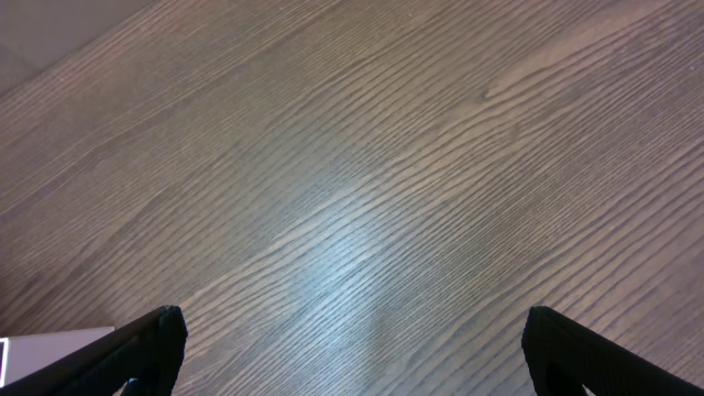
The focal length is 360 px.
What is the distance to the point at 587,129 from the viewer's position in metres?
0.360

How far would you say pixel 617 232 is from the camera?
32.9 cm

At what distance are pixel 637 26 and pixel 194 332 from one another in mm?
565

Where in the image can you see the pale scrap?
(55,351)

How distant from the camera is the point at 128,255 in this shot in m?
0.380

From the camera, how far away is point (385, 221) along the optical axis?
358mm

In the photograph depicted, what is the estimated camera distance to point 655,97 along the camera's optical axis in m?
0.360

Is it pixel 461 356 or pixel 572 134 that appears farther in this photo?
pixel 572 134

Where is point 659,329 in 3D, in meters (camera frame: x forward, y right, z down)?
(0.304, 0.267, 0.114)

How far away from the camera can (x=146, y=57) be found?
45.1 centimetres

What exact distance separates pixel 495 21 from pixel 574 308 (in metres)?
0.316

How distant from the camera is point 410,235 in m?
0.351

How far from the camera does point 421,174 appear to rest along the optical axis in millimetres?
367

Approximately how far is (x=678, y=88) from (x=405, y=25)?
11.40 inches

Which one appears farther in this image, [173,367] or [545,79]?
[545,79]

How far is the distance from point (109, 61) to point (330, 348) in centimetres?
44.9

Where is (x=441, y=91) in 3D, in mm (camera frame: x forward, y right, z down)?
(390, 102, -115)

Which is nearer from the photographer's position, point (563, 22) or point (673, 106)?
point (673, 106)
